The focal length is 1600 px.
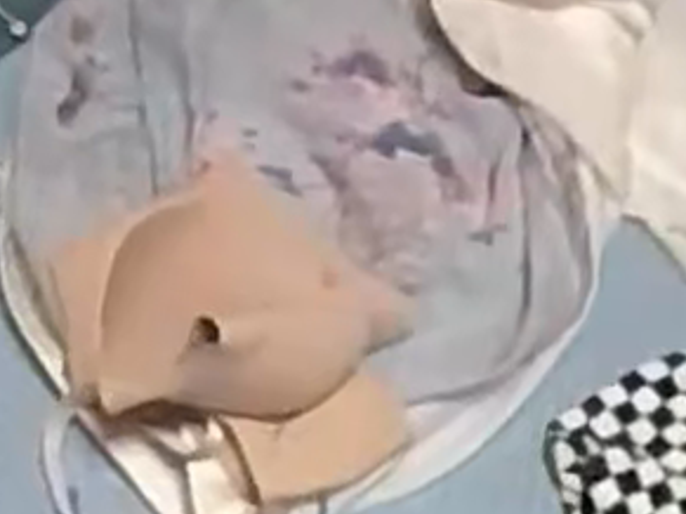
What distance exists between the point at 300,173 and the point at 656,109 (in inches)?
10.19

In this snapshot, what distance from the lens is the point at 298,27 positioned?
3.731ft

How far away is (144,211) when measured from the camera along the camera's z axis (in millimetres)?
1040

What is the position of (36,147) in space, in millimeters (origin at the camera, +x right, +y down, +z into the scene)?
(-210, -75, 1089)

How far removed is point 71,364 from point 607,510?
1.139 feet

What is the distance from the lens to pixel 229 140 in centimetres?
106.7

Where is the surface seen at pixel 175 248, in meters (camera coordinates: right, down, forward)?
(-0.105, -0.005, 1.000)

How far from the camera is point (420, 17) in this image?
1.122 meters

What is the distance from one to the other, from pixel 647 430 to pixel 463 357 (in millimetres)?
140

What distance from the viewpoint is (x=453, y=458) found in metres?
1.008

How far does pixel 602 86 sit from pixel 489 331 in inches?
8.43

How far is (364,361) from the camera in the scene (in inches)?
40.45

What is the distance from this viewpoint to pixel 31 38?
44.54 inches

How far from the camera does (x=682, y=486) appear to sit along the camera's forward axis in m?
1.022

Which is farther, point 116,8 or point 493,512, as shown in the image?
point 116,8

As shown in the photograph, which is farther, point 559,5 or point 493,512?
point 559,5

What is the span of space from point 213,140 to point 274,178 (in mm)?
48

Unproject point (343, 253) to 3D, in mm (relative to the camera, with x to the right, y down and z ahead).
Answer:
(0, -2, 1053)

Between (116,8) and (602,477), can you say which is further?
(116,8)

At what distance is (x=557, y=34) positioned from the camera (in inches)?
44.06

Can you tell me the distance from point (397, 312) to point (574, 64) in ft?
0.740
